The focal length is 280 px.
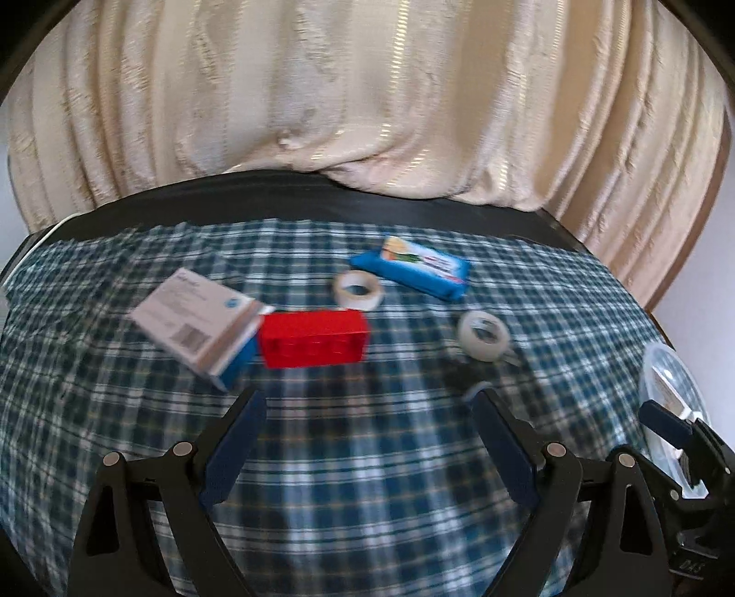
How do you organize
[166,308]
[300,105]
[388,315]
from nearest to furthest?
[166,308]
[388,315]
[300,105]

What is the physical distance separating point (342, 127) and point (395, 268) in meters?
0.266

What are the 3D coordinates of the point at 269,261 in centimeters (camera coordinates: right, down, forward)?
(-9.1, -4.7, 24.9)

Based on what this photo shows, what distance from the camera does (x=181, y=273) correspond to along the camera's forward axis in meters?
0.193

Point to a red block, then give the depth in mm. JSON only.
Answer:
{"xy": [313, 339], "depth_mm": 163}

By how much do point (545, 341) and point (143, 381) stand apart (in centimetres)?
33.6

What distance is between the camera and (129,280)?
20.4cm

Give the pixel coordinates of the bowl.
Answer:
(670,404)

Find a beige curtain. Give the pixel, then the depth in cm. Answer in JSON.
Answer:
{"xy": [367, 101], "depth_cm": 32.3}

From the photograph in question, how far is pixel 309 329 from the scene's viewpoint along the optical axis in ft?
0.533

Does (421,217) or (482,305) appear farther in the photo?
(421,217)

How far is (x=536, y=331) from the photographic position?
0.782 feet

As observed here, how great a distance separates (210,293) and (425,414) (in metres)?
0.171

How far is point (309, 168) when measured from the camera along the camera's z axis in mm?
359

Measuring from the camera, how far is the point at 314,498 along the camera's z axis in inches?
4.84

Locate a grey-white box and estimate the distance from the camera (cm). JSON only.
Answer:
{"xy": [198, 318], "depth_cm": 16.6}

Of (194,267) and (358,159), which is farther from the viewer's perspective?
(358,159)

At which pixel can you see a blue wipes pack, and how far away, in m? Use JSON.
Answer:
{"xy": [413, 266], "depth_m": 0.240}

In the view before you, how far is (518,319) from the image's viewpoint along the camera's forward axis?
24.6 cm

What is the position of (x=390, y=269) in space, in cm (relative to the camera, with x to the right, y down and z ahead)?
(1.9, -3.6, 24.3)

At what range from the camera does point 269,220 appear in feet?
0.983

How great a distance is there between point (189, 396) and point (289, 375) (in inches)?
2.72
